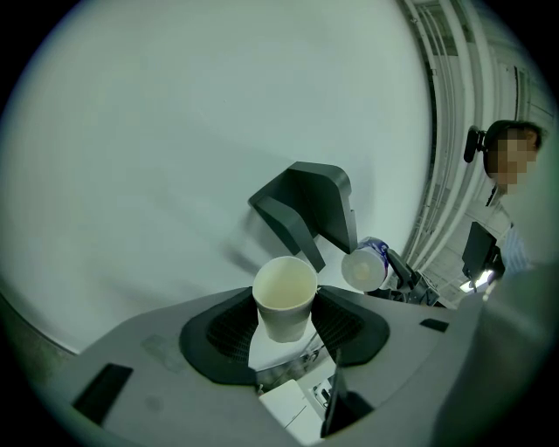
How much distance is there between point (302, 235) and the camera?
0.505 feet

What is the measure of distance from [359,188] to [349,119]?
0.171 m

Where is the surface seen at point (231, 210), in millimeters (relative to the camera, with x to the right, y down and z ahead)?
(-72, -18, 184)

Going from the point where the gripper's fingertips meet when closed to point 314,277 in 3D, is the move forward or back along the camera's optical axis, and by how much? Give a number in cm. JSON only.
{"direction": "back", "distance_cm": 2.6}

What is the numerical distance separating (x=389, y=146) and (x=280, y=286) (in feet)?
1.696

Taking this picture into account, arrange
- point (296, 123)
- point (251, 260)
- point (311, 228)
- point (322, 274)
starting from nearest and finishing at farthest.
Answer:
point (296, 123) → point (251, 260) → point (311, 228) → point (322, 274)

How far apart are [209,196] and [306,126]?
18.2 cm

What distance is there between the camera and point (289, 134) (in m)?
0.176

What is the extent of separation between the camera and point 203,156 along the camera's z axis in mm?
138

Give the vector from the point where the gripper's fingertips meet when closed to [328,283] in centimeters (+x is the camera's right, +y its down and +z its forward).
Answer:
(17.1, 17.6, 34.8)

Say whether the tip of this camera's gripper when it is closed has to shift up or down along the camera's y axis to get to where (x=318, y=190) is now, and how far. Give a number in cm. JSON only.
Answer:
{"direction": "up", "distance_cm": 9.9}

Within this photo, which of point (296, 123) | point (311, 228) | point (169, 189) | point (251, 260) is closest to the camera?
point (169, 189)

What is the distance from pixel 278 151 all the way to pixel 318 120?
0.096 m

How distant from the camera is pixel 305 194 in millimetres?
229

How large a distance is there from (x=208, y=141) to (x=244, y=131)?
0.158 feet

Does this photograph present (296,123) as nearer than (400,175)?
Yes

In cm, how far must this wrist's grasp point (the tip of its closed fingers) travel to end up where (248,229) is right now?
12.5

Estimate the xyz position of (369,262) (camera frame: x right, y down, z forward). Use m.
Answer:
(0.174, 0.079, 0.229)

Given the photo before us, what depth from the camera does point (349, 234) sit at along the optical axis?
0.188 metres

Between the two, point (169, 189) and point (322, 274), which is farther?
point (322, 274)

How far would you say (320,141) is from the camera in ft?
0.672

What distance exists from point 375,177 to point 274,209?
0.356 m

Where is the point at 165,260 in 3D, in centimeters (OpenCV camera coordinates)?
(-17.8, 5.8, 16.0)

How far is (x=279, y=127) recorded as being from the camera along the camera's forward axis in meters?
0.165

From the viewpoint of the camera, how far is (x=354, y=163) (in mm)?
268

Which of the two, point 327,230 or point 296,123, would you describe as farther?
point 327,230

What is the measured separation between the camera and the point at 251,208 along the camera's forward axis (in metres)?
0.198
